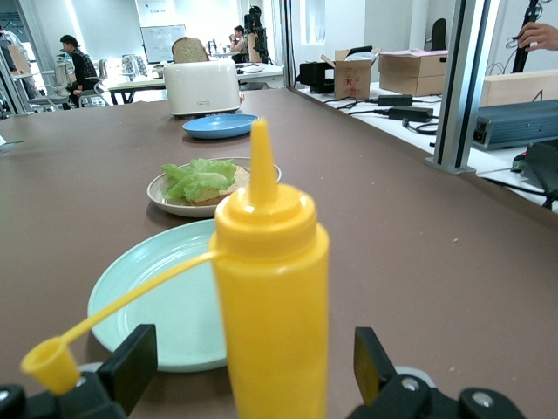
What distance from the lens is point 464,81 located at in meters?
0.477

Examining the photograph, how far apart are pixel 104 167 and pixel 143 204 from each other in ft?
0.820

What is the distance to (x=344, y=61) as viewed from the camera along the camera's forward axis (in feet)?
3.954

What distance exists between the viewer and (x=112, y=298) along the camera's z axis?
0.947 ft

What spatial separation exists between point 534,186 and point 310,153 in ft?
1.225

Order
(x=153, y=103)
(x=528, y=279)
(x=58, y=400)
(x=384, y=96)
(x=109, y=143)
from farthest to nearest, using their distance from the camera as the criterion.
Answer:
(x=153, y=103) > (x=384, y=96) > (x=109, y=143) > (x=528, y=279) > (x=58, y=400)

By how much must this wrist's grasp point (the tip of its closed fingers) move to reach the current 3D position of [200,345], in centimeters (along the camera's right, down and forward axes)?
(-5.0, 4.0, 8.6)

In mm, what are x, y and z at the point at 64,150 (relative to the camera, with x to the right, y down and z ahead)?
(-537, -151, 831)

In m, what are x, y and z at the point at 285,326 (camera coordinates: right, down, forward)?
(0.002, 0.043, 0.125)

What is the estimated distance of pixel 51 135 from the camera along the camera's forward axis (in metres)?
1.005

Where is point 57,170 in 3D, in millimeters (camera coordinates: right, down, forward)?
(-458, -83, 686)

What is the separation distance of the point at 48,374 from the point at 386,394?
93mm

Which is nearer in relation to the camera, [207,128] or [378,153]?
[378,153]

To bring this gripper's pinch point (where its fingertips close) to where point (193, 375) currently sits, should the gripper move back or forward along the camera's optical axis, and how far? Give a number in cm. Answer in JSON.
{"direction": "forward", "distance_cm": 7.1}

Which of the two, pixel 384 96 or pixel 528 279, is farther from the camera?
pixel 384 96

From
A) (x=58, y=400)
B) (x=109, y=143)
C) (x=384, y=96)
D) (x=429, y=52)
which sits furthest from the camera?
(x=429, y=52)

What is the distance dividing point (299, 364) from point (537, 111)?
741 millimetres

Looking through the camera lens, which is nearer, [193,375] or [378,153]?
[193,375]

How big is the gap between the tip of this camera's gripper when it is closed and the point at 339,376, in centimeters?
9.6

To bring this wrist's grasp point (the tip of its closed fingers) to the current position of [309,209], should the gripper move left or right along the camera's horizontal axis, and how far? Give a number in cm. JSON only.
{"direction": "right", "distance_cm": 2.1}

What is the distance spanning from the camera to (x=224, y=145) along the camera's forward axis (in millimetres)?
771

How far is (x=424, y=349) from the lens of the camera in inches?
9.52

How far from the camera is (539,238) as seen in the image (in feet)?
1.172

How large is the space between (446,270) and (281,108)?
36.94 inches

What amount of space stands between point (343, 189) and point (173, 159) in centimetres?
38.3

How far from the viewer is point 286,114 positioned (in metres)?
1.050

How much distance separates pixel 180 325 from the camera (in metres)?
0.271
